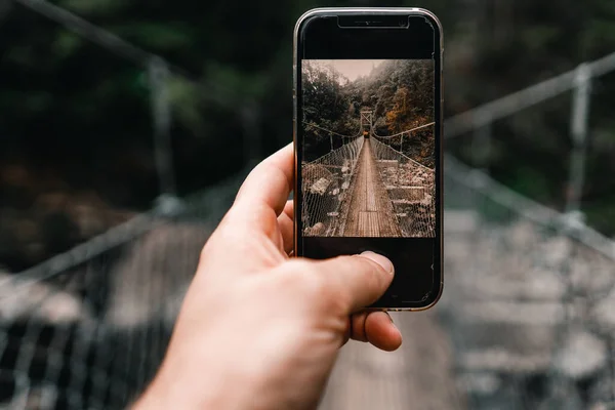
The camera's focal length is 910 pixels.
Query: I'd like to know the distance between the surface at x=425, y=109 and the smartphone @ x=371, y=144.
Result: Best guess: 32 millimetres.
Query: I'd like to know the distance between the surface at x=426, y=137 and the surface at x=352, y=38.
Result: Best guess: 60 millimetres.
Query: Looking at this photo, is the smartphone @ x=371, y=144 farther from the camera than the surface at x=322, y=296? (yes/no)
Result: yes
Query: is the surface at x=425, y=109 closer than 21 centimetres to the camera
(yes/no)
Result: no
